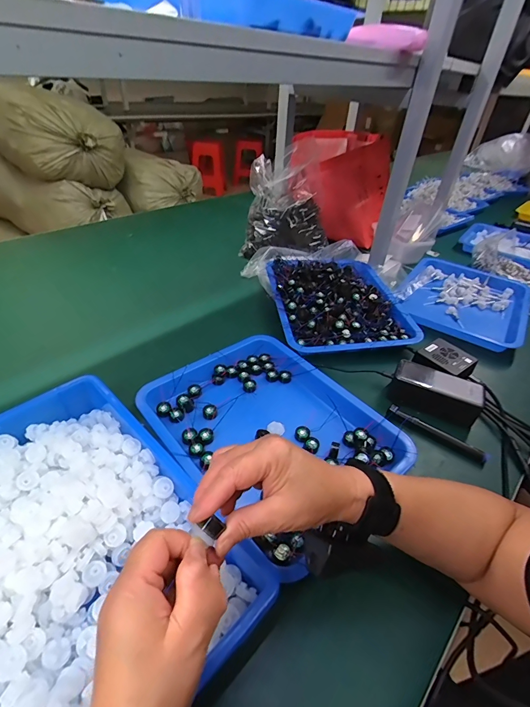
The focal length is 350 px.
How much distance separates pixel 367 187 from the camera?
40.26 inches

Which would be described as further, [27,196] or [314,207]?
[27,196]

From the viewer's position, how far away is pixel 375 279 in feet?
2.702

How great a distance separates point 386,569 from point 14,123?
212.4 centimetres

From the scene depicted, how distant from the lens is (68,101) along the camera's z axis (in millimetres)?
1646

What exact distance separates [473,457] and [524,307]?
576 mm

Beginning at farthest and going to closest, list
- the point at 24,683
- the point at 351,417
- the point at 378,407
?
the point at 378,407, the point at 351,417, the point at 24,683

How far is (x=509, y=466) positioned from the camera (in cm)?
49.6

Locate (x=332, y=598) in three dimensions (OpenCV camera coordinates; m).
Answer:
(0.069, 0.251, 0.356)

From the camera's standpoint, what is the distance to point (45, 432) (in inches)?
17.45

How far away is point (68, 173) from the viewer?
5.593 ft

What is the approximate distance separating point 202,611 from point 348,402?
365 mm

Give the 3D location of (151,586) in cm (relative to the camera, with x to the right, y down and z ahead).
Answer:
(-6.8, 14.0, 20.9)

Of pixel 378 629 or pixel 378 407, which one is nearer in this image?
pixel 378 629

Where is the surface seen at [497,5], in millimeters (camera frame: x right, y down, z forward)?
(464, -691, 690)

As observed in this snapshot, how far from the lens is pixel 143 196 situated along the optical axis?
6.862ft

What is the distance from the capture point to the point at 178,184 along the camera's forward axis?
2113mm

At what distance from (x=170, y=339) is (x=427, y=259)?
2.563 ft

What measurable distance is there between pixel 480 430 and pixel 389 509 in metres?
0.351

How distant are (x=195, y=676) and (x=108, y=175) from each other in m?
2.109

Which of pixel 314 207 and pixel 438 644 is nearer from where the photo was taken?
pixel 438 644

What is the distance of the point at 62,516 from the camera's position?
0.341 m

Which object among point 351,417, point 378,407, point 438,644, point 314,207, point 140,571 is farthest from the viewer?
point 314,207
